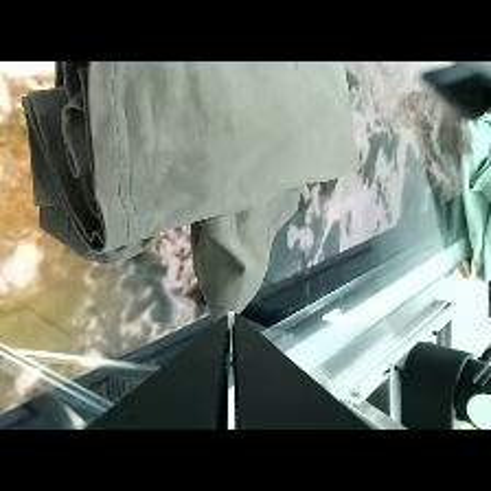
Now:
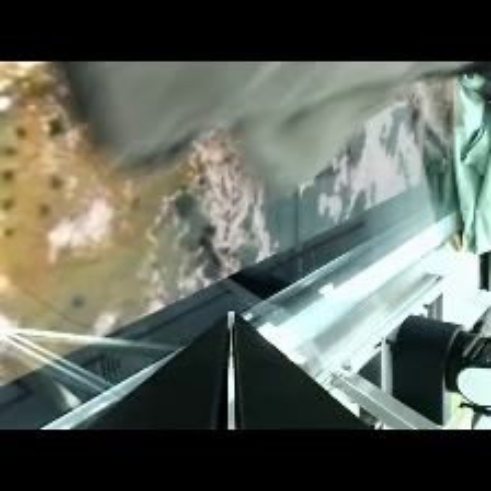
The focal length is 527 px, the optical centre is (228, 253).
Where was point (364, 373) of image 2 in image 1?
[373, 400]
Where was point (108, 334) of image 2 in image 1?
[117, 357]
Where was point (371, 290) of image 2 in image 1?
[379, 316]
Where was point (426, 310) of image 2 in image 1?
[435, 336]
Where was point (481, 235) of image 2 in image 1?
[489, 262]
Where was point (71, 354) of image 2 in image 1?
[80, 376]
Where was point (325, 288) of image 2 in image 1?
[333, 313]
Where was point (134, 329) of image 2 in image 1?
[143, 353]
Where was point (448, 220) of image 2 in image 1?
[456, 246]
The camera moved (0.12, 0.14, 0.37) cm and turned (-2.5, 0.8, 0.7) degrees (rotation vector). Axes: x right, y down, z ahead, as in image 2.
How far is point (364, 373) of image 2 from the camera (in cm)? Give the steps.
Match in image 1: (373, 400)
Lens distortion: small
Corrected for the turn = (373, 400) rotated by (2.5, -0.8, -0.7) degrees = (365, 373)
Disparity in x = 365 - 364 = 1 px, too small to triangulate
Estimated depth ~ 67.6 cm
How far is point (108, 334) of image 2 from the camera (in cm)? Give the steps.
Match in image 1: (117, 357)
Lens distortion: small
Corrected for the turn = (117, 357) rotated by (2.5, -0.8, -0.7) degrees = (111, 335)
Disparity in x = 111 - 108 = 3 px, too small to triangulate
Estimated depth ~ 38.8 cm
